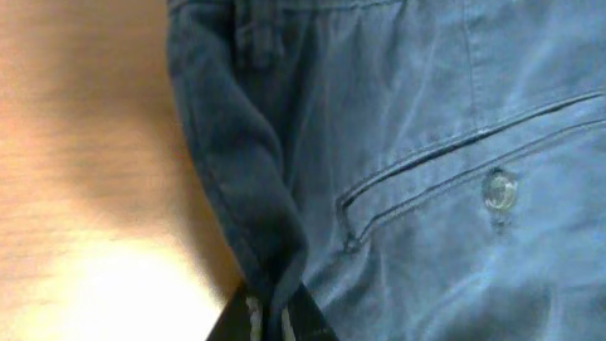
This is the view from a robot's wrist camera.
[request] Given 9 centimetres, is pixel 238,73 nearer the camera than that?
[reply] No.
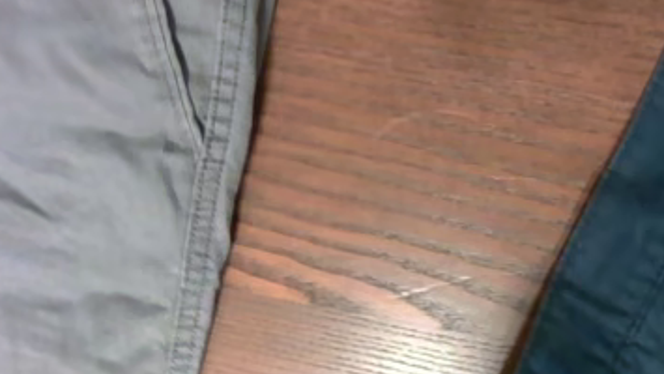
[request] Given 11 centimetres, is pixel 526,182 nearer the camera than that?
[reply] No.
